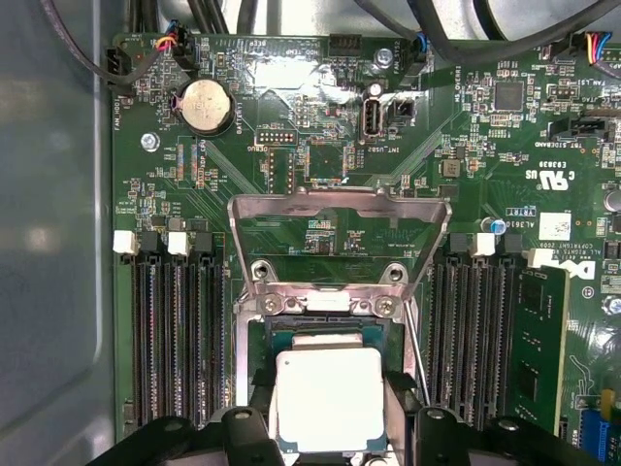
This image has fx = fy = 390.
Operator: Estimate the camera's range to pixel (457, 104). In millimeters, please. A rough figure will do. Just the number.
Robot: 158
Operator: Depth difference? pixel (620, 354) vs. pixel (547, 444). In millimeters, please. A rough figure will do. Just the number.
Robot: 73
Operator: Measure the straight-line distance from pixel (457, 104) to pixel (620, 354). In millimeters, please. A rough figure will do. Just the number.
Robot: 129
